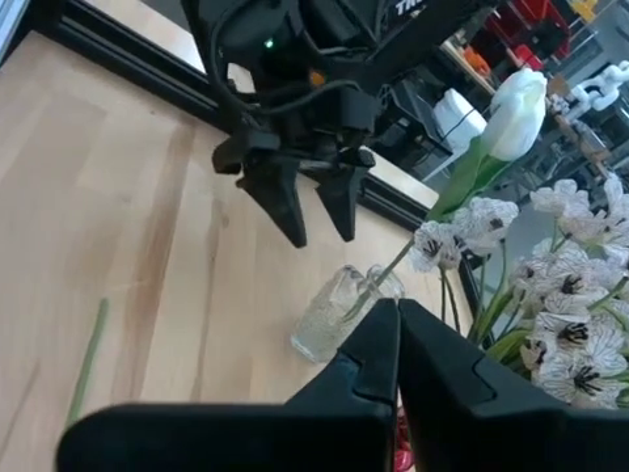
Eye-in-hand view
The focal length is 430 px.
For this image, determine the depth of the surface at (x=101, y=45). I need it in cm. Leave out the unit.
50.3
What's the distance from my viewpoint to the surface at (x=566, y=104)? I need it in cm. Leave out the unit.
323.4
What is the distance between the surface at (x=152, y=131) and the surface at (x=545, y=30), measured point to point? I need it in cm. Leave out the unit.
465.8
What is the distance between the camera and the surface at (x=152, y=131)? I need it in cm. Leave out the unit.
49.7
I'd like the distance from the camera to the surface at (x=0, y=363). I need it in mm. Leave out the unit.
297
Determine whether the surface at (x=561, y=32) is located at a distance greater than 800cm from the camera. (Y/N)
N
